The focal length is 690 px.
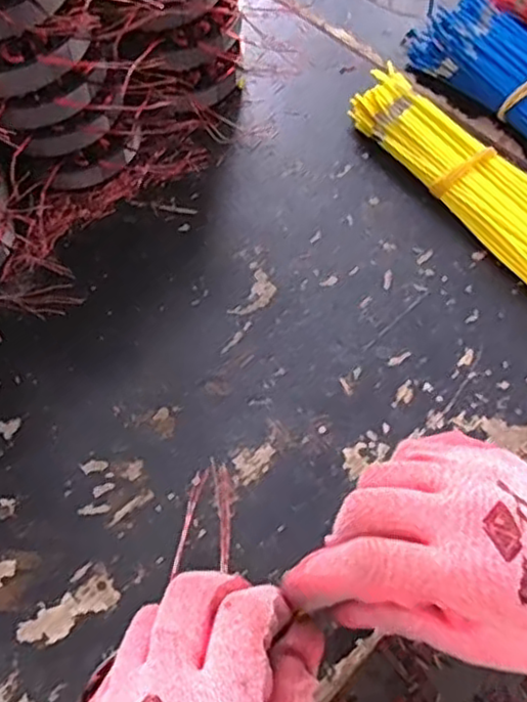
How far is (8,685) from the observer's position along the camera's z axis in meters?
0.312

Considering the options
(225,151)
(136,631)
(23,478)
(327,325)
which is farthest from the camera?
(225,151)

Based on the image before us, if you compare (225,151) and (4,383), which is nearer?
(4,383)

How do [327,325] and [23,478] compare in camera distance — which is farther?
[327,325]

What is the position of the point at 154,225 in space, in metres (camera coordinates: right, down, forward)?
(-0.069, -0.079, 0.425)

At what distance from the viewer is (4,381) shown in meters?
0.374

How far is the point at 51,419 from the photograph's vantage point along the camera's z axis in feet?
1.207

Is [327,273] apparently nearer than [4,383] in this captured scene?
No

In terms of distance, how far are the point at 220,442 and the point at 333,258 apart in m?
0.134

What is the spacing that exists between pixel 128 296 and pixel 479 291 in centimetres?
20.6

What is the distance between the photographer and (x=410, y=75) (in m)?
0.488

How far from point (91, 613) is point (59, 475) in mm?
67

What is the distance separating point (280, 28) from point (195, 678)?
1.429 feet

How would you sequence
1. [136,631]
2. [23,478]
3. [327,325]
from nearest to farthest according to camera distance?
[136,631], [23,478], [327,325]

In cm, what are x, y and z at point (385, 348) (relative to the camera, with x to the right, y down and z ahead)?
(6.7, -0.2, 39.5)

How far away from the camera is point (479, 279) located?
1.373ft

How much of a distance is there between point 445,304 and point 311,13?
0.260m

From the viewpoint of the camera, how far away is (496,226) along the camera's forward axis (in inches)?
16.43

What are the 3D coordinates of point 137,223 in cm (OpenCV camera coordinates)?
(-7.9, -8.0, 42.5)

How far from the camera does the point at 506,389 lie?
1.275ft

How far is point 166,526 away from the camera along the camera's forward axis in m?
0.347

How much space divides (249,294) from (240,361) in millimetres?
45

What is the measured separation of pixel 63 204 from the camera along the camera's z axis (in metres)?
0.428
